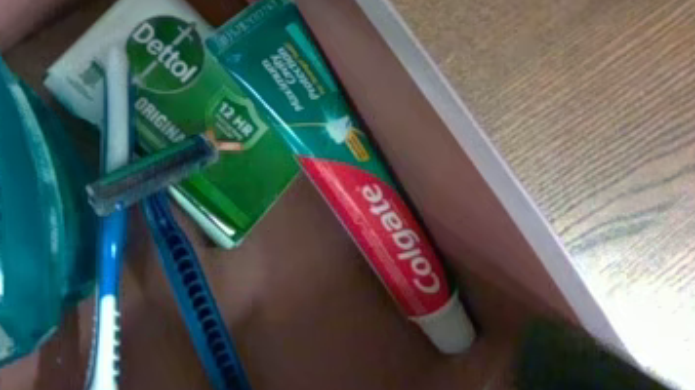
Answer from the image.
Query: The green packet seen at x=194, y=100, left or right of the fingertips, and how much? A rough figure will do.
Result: left by 2 cm
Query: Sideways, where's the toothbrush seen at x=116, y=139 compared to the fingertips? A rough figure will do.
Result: left by 4 cm
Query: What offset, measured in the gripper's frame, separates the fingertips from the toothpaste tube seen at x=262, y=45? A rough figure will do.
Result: right by 0 cm, up by 1 cm, forward by 12 cm
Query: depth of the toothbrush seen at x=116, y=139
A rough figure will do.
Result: approximately 20 cm
